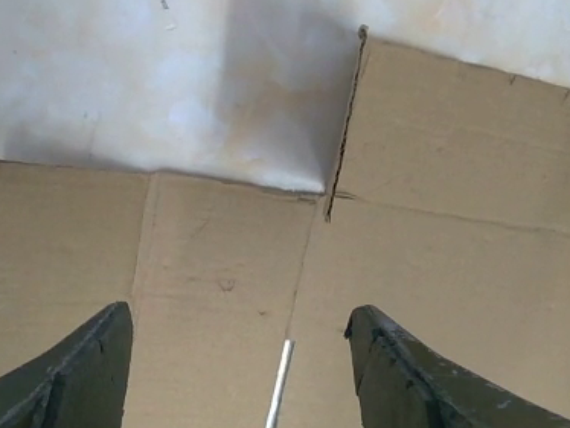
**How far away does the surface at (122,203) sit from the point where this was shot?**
20.9 centimetres

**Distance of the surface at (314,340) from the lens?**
24.5 centimetres

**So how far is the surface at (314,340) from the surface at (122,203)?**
9.7 centimetres

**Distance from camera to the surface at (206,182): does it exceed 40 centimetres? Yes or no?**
no

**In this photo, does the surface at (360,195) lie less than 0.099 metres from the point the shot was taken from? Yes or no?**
no

